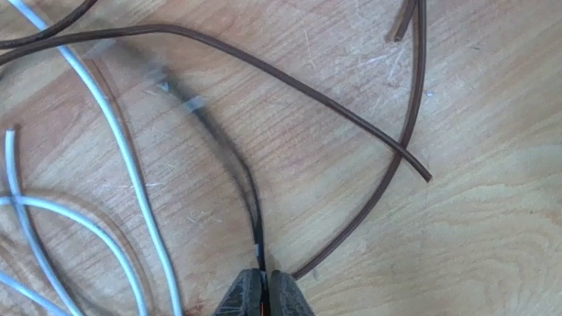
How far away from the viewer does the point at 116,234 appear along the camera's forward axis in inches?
5.76

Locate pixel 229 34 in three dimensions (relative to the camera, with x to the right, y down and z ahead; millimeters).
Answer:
(-12, -28, 140)

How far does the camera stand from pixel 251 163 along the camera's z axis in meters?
0.145

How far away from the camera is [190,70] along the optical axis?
0.141 meters

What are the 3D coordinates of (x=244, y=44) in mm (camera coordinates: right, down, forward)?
(-9, -26, 141)

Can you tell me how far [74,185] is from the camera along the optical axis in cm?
14.4

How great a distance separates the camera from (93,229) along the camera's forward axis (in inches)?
5.68

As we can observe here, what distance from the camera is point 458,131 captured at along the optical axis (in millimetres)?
147

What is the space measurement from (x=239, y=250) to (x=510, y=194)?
6.9 centimetres

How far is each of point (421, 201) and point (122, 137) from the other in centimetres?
7.5

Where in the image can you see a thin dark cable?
[231,159]

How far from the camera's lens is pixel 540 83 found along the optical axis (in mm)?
146

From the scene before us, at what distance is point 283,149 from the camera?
0.476 ft

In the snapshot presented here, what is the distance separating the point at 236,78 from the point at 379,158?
39 mm

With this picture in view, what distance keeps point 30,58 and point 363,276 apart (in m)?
0.096
